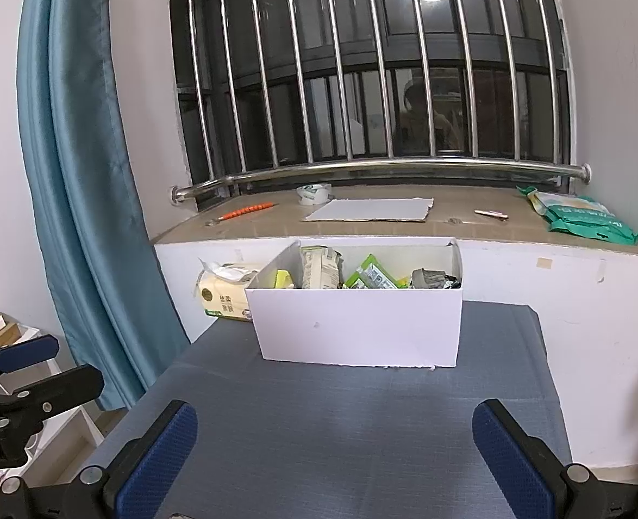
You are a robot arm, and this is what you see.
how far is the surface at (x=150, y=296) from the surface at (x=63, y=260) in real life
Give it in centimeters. Estimated: 25.5 centimeters.
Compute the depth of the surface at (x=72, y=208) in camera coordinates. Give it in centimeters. 60.1 centimeters or so.
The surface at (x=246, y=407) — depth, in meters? Roughly 0.390 meters from the viewpoint.
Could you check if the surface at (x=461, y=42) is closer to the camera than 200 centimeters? Yes
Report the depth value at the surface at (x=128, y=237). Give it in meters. Its depth is about 0.708 meters.
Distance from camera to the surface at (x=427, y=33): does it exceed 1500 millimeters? No
